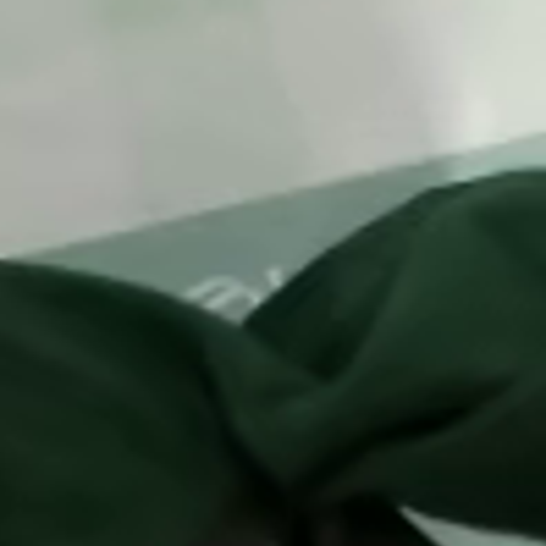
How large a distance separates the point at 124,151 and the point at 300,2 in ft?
0.173

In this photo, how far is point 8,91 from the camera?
29.4 centimetres

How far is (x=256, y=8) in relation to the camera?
27.5 centimetres

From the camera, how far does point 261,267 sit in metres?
0.284

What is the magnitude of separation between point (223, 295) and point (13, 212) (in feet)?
0.178

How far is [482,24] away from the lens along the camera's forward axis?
262 mm

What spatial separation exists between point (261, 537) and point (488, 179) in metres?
0.120

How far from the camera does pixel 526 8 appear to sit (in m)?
0.260

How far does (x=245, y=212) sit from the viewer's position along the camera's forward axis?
28.3cm

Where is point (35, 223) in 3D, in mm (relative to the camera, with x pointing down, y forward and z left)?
(-12, 296, 55)

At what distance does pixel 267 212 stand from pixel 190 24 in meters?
0.045

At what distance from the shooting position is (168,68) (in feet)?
0.927

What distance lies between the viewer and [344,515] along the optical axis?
16.9 centimetres

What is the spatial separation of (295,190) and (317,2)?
0.134ft

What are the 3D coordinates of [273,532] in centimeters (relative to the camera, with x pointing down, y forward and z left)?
(3.4, 16.6, 0.0)

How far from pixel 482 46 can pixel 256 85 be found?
0.164 ft

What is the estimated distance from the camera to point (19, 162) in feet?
0.969

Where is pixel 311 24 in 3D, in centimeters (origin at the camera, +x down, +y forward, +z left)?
(-5.4, 27.2, -0.8)
